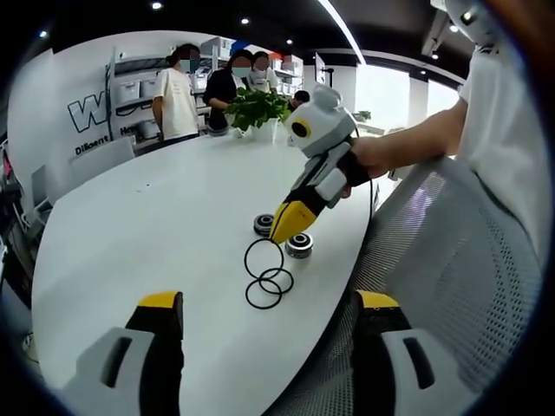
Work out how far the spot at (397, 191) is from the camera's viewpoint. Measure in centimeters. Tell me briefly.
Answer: 30.5 cm or so.
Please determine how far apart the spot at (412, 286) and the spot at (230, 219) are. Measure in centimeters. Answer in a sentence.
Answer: That's roughly 31.3 cm.
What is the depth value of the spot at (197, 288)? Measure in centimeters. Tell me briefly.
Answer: Roughly 20.8 cm from the viewpoint.
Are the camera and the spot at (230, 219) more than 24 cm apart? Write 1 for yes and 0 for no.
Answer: 1
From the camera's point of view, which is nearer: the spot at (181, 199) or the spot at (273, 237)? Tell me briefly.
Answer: The spot at (273, 237).
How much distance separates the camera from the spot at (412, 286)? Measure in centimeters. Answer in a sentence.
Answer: The depth is 16.1 cm.
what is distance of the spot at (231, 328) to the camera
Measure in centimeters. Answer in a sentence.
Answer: The spot at (231, 328) sits about 16.6 cm away.
